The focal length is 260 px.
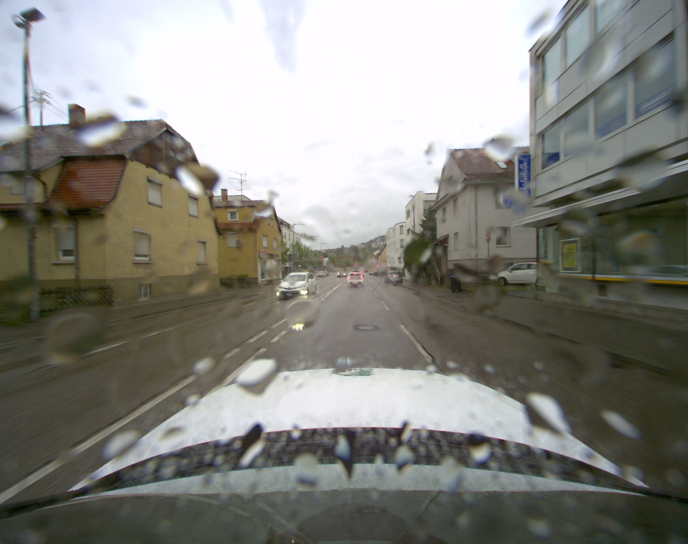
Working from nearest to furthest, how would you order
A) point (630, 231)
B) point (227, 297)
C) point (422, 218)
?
point (630, 231)
point (227, 297)
point (422, 218)

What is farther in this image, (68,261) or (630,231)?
(68,261)

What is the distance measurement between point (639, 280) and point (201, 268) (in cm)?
2175

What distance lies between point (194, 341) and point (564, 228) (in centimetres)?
1400

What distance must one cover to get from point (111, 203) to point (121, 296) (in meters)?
4.24

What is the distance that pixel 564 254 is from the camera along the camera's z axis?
1015 cm

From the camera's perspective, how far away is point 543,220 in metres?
10.1

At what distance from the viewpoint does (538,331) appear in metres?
6.30

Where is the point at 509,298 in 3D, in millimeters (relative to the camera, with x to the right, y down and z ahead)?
(7673, 1347, 12322)

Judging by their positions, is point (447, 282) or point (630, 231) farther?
point (447, 282)

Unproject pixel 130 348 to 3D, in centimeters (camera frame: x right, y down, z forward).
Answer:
(-468, 165, 551)

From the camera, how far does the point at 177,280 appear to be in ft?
52.5

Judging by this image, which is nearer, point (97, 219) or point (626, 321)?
point (626, 321)

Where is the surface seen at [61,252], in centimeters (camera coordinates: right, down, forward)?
(-1329, -82, 1191)

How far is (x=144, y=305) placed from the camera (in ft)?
40.7

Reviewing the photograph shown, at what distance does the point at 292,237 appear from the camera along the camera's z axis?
7603cm

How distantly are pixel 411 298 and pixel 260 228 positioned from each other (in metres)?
21.5

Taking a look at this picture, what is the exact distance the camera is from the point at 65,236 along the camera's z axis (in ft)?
38.8

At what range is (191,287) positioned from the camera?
1713 cm

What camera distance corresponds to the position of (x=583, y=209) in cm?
834

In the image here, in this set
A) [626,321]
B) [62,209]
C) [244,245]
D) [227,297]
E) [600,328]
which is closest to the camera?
[600,328]

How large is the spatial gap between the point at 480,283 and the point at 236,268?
24.5m

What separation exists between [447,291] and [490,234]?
5801mm
